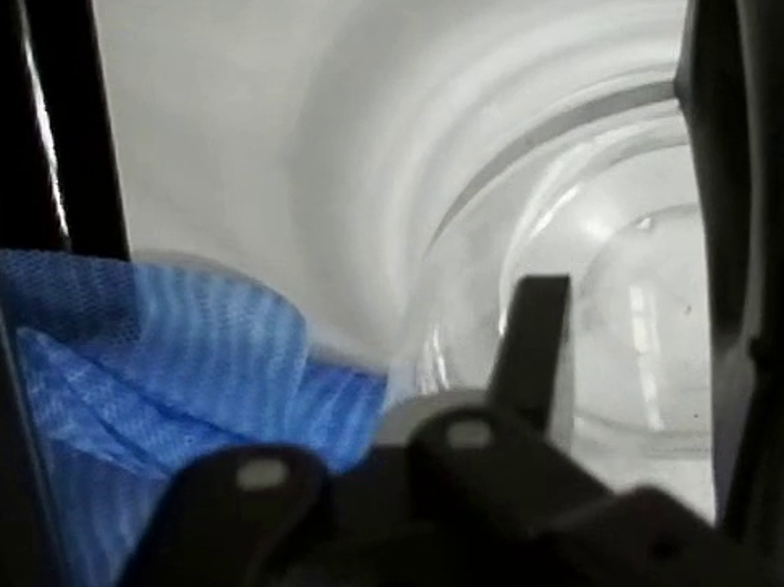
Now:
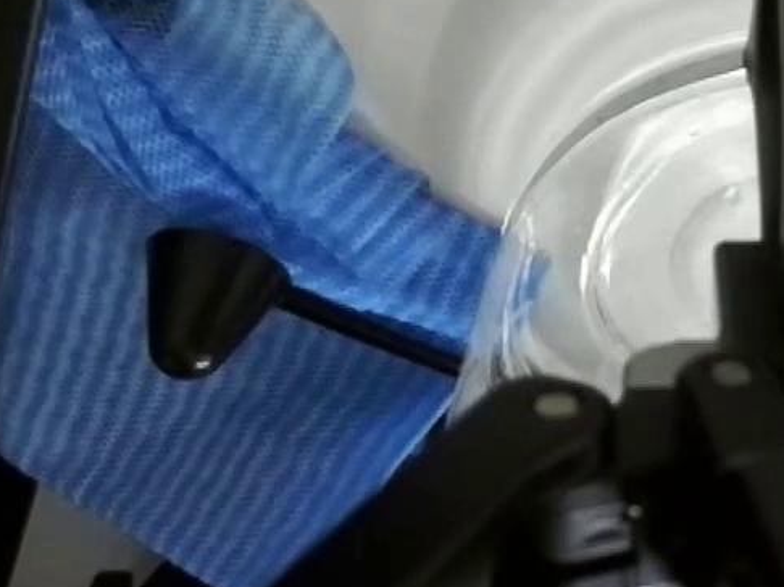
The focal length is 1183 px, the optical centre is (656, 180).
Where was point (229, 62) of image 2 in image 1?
[196, 345]
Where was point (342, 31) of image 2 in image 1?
[279, 285]
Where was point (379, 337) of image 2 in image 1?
hidden
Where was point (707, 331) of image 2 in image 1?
[692, 429]
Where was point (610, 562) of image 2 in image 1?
on the gripper
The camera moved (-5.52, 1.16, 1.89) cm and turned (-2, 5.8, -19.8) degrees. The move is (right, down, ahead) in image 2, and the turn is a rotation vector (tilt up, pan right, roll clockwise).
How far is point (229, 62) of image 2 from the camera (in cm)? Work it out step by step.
Match in image 1: (196, 345)
Lens distortion: small
With the camera's turn undone = (196, 345) rotated by (2, -5.8, 19.8) degrees = (32, 117)
Disparity in x = 32 − 229 = -197 px
Pixels from centre = 32 − 656 = -624 px
Depth = (focal length × move right − pixels from centre × move ahead) / disparity = (1183 × (-5.52) − (-624) × 1.89) / (-197) = (-6530.16 − (-1179.36)) / (-197) = -5350.8 / (-197) = 27.2 cm
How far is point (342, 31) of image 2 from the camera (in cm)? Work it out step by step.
Match in image 1: (279, 285)
Lens distortion: small
With the camera's turn undone = (279, 285) rotated by (2, -5.8, 19.8) degrees = (138, 88)
Disparity in x = 138 − 342 = -204 px
Pixels from centre = 138 − 656 = -518 px
Depth = (focal length × move right − pixels from centre × move ahead) / disparity = (1183 × (-5.52) − (-518) × 1.89) / (-204) = (-6530.16 − (-979.02)) / (-204) = -5551.14 / (-204) = 27.2 cm
